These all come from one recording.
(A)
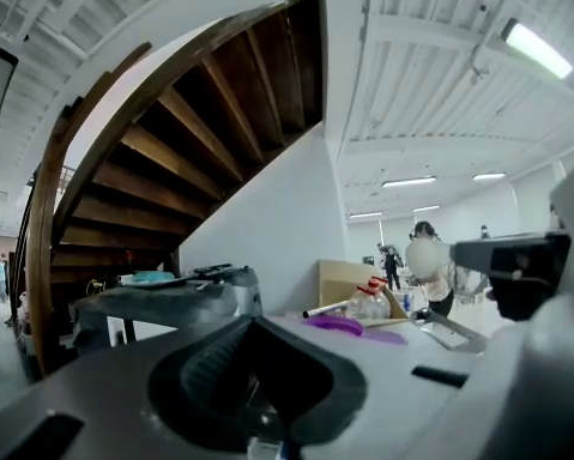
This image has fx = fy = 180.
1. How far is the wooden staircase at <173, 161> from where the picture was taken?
0.96 meters.
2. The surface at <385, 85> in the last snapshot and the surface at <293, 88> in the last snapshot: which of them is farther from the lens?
The surface at <385, 85> in the last snapshot.
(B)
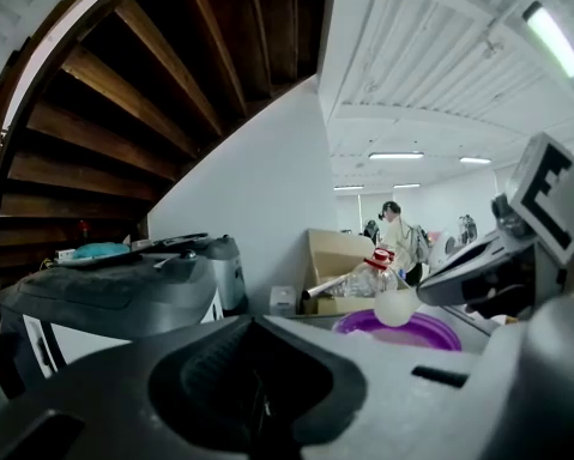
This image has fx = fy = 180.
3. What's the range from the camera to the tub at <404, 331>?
0.25 meters.
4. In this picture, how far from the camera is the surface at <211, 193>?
1.39 meters.
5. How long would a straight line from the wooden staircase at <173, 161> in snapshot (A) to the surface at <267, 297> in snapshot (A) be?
1.39 meters.
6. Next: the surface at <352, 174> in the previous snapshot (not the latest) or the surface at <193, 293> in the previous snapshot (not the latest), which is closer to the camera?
The surface at <193, 293> in the previous snapshot (not the latest).
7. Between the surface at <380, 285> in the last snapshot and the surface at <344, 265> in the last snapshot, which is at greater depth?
The surface at <344, 265> in the last snapshot.
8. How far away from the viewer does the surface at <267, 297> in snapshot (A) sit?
1.64 meters.
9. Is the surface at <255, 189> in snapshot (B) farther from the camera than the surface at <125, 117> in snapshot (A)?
Yes.
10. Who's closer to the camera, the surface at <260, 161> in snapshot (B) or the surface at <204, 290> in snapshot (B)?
The surface at <204, 290> in snapshot (B).
